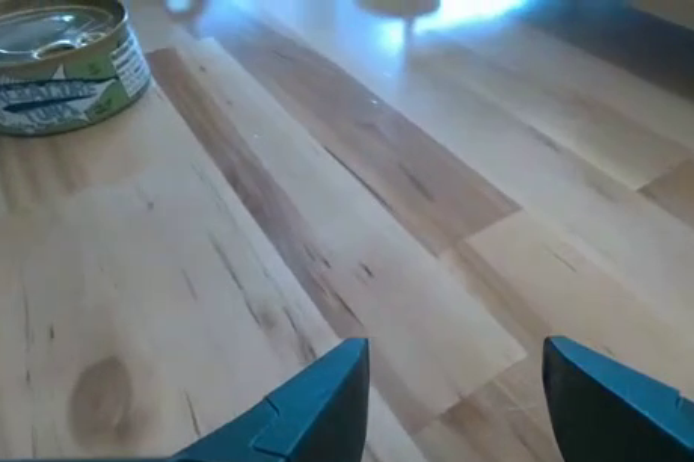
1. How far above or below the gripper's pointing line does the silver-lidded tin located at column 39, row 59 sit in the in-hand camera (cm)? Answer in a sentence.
In the tool frame, the up-or-down offset from the tool line to the silver-lidded tin located at column 39, row 59 is 6.8 centimeters up.
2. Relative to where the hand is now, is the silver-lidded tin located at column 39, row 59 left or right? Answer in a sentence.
The lateral correction needed for the silver-lidded tin located at column 39, row 59 is to the left.
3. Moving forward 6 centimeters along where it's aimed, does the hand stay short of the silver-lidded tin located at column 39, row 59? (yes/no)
Yes
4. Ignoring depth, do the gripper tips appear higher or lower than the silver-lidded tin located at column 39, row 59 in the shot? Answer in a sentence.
The gripper tips are lower in the shot.
